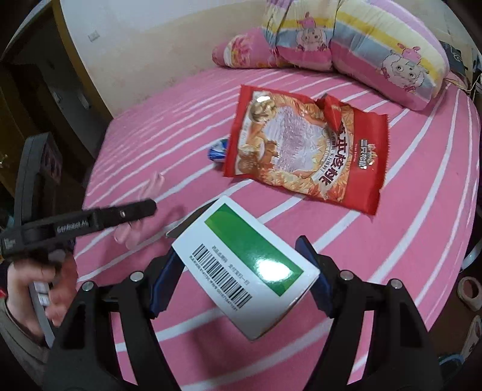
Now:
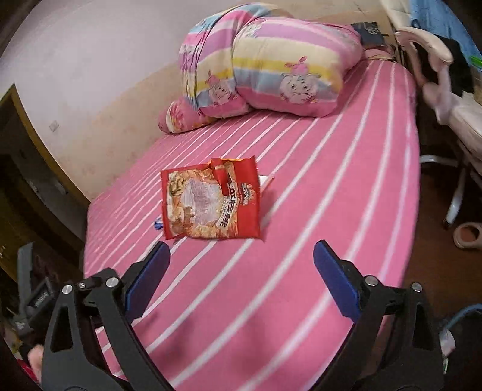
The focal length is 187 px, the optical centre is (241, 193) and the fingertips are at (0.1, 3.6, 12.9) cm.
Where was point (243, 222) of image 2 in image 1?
[353, 187]
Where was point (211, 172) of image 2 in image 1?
[318, 110]
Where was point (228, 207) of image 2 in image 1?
[334, 161]
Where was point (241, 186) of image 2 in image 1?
[359, 142]
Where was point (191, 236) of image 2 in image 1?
[262, 181]
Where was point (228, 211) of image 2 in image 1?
[333, 165]
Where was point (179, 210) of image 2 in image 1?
[258, 142]
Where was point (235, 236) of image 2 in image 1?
[336, 201]
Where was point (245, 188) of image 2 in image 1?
[365, 147]
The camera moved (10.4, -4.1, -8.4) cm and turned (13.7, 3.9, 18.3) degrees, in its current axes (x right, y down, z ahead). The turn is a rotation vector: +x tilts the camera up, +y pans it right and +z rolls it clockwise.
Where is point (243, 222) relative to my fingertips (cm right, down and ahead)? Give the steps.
Same point in image 1: (353, 187)
Lens distortion: too large to triangulate
Estimated depth: about 26.1 cm
Right of the camera = (x - centre x) * depth / focal length = (243 - 241) * 26.1 / 187 = 0.3 cm
Down from the camera = (y - centre y) * depth / focal length = (222 - 193) * 26.1 / 187 = 4.0 cm
Offset = (right, down, depth) - fingertips = (0.3, 4.0, 26.1) - (0.1, 3.6, 12.9) = (0.2, 0.4, 13.2) cm
Between the fingers? no
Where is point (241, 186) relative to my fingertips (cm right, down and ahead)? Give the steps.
Same point in image 1: (359, 142)
Lens distortion: too large to triangulate
Estimated depth: about 27.7 cm
Right of the camera = (x - centre x) * depth / focal length = (241 - 241) * 27.7 / 187 = 0.0 cm
Down from the camera = (y - centre y) * depth / focal length = (186 - 193) * 27.7 / 187 = -1.0 cm
Offset = (right, down, depth) - fingertips = (0.0, -1.0, 27.7) - (0.1, 3.6, 12.9) = (-0.1, -4.6, 14.8) cm
Between the fingers? no
